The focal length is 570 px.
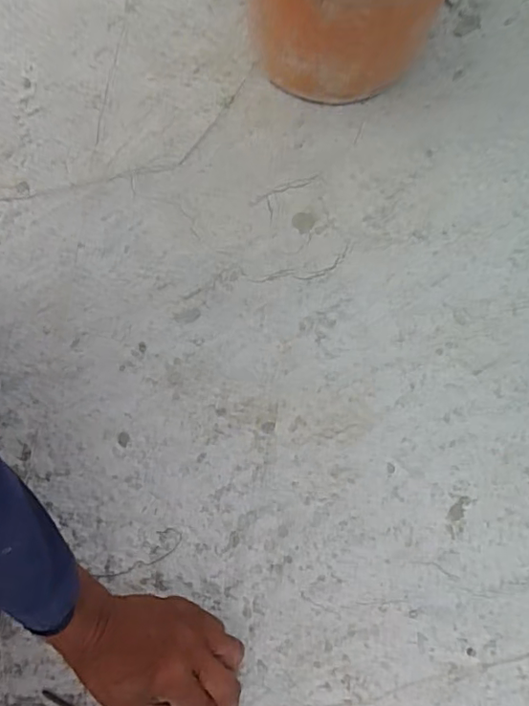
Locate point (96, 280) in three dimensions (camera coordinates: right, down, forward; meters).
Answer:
(-0.174, -0.071, 0.575)

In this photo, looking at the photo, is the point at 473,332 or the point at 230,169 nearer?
the point at 473,332

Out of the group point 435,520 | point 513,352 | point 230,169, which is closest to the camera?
point 435,520

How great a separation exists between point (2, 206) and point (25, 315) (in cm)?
13.6

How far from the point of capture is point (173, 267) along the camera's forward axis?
1.916 feet

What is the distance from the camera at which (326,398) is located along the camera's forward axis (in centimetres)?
52.2

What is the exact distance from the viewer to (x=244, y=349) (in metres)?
0.544

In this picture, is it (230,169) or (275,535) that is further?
(230,169)

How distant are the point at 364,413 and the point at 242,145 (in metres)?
0.333

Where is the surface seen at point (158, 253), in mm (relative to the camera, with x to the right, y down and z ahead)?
(-112, -101, 590)

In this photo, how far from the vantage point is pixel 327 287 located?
1.891ft

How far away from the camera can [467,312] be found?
22.32 inches

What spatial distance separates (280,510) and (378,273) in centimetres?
25.6

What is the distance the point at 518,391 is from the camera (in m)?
0.533

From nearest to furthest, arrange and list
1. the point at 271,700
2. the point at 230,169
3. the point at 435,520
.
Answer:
the point at 271,700 < the point at 435,520 < the point at 230,169

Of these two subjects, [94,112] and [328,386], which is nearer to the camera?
[328,386]

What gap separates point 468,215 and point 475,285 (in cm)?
8.2

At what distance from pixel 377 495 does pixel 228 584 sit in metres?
0.148

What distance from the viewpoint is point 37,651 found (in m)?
0.434

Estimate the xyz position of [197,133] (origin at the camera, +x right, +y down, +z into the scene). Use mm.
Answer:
(-78, -242, 649)

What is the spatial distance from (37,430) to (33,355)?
0.076m

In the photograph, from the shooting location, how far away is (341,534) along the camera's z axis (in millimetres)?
473

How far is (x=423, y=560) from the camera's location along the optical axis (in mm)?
468
